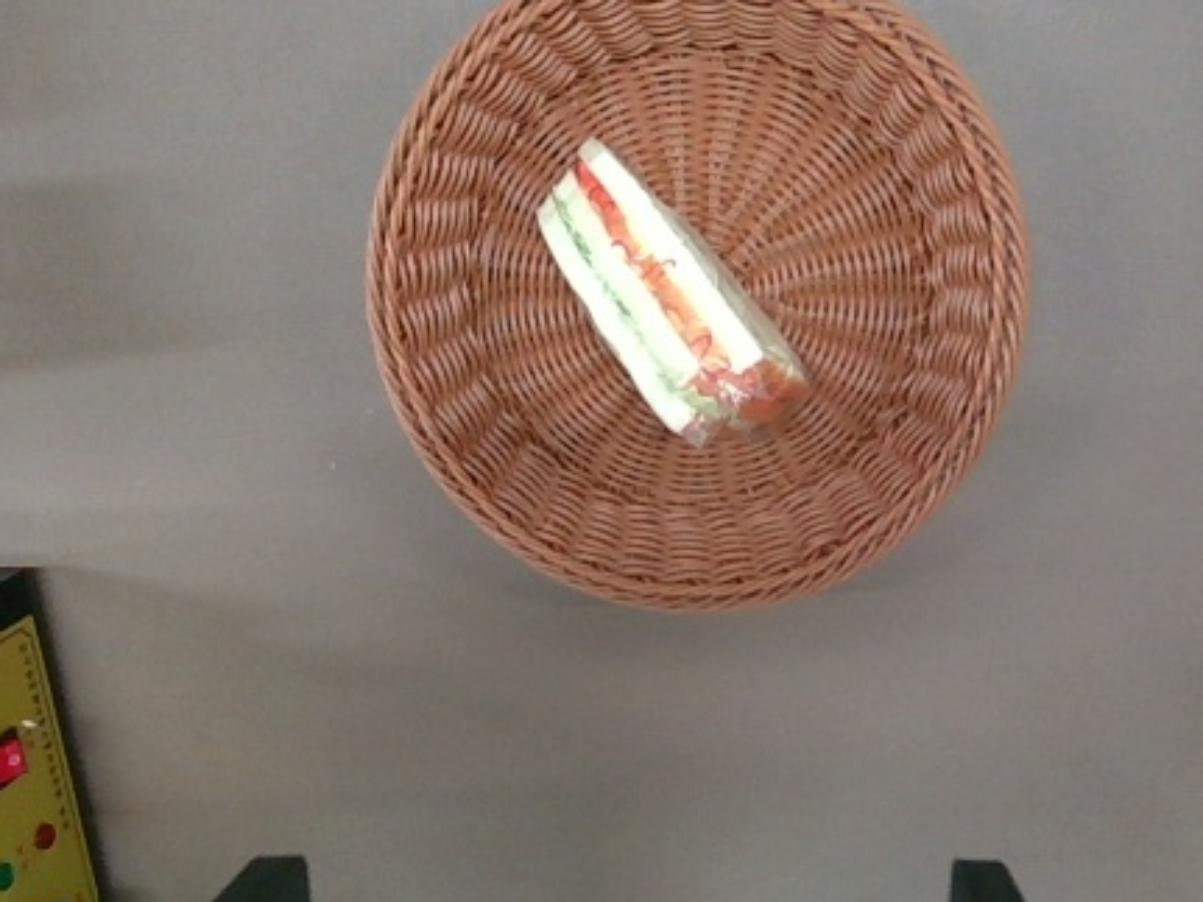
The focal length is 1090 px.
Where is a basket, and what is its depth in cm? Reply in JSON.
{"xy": [461, 445], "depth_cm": 51.2}
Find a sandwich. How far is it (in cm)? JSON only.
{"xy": [665, 291], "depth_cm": 43.5}
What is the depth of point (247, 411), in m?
0.551
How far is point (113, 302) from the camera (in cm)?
53.5
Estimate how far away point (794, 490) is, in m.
0.545
